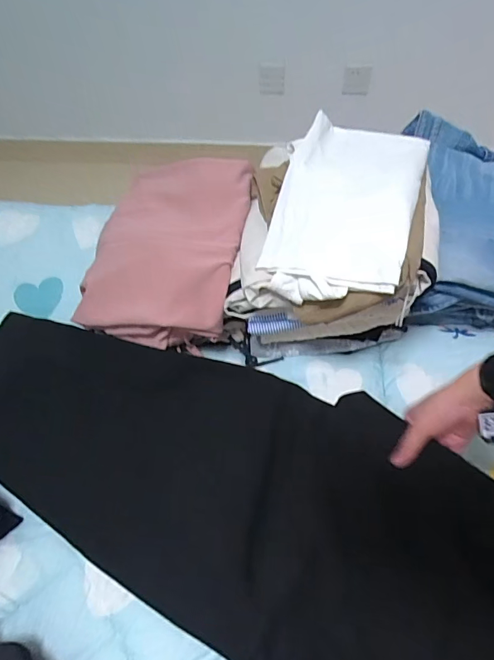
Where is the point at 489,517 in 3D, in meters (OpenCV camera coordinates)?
(0.312, 0.241, 0.550)

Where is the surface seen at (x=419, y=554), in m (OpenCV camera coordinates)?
(0.220, 0.286, 0.546)

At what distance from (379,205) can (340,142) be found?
0.13m

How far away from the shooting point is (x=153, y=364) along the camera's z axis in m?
0.66

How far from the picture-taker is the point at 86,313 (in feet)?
2.14

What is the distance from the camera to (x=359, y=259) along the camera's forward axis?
0.51 m

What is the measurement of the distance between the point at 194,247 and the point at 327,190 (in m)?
0.21

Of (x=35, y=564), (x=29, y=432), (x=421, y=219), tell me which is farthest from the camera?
(x=29, y=432)

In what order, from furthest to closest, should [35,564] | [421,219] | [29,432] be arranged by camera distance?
[29,432] → [35,564] → [421,219]

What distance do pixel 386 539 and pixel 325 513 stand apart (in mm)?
83

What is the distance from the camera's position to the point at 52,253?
0.78 m

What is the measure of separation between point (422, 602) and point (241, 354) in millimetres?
414

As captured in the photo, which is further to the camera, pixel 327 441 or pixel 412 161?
pixel 327 441

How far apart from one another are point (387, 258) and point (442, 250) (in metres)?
0.17

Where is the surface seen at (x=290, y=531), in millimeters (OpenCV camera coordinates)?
(59, 275, 584)

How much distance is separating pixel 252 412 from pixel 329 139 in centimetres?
40.6

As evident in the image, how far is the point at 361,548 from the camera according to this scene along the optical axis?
1.839 feet

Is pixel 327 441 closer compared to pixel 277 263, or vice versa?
pixel 277 263

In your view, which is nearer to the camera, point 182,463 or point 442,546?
point 442,546

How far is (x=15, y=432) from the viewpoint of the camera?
2.076 feet

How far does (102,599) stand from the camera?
549 mm

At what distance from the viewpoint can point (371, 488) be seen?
0.60m

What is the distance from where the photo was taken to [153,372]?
65.4 cm
